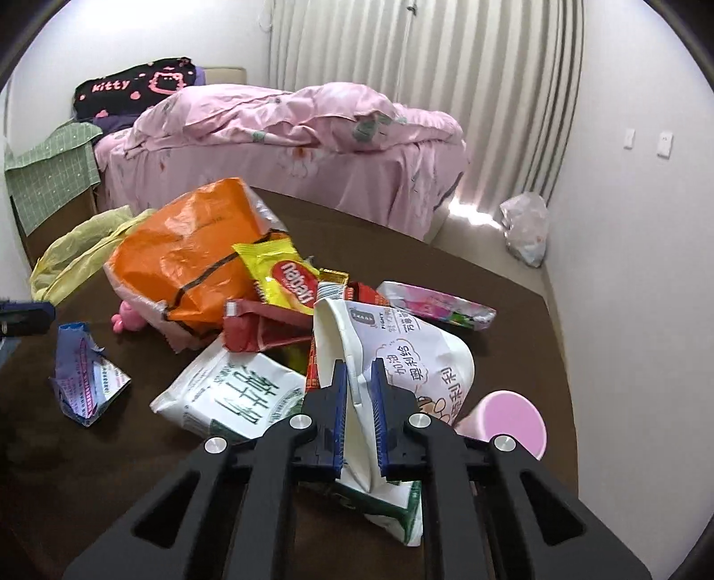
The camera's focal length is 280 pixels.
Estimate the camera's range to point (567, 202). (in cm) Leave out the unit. 125.3
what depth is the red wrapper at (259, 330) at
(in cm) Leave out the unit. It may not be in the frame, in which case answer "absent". 16.2
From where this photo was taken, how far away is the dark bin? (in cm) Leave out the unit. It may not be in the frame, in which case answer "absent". absent
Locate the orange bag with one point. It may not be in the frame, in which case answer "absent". (188, 263)
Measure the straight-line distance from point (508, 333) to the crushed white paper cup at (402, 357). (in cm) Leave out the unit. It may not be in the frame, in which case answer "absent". 20.7
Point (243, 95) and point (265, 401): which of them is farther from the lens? point (243, 95)
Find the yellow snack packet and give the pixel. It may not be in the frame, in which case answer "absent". (281, 272)
